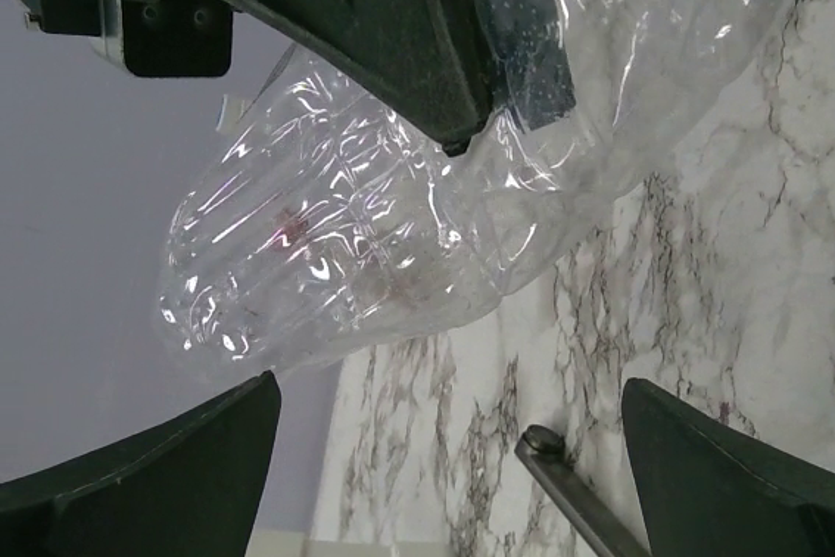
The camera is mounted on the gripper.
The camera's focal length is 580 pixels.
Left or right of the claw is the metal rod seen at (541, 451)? Right
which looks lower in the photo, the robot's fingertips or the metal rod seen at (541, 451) The metal rod seen at (541, 451)
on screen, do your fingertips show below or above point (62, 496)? Above
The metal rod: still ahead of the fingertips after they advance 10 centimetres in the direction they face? Nope
